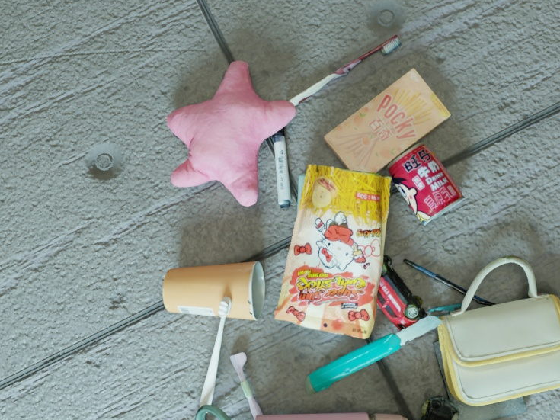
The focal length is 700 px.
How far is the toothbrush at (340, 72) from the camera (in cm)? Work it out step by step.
Opposite edges: (292, 104), (399, 39)
Real span across the view ~ 17.5 cm
Apparent span = sqrt((399 - 292)**2 + (104 - 39)**2) = 125 px
Distance = focal length * real span / apparent span = 700 * 17.5 / 125 = 98.0 cm
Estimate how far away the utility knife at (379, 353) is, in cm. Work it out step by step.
Opposite edges: (307, 386), (438, 317)
Real span across the view ~ 19.4 cm
Apparent span = sqrt((438 - 307)**2 + (386 - 317)**2) = 148 px
Distance = focal length * real span / apparent span = 700 * 19.4 / 148 = 91.8 cm
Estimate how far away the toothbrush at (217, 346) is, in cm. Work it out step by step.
Opposite edges: (227, 296), (204, 405)
Real span across the view ~ 14.5 cm
Apparent span = sqrt((227 - 204)**2 + (405 - 296)**2) = 111 px
Distance = focal length * real span / apparent span = 700 * 14.5 / 111 = 91.4 cm
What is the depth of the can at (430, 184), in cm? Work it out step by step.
Opposite edges: (403, 154), (444, 213)
Real span across the view ~ 9.5 cm
Apparent span = sqrt((444 - 403)**2 + (213 - 154)**2) = 72 px
Distance = focal length * real span / apparent span = 700 * 9.5 / 72 = 92.4 cm
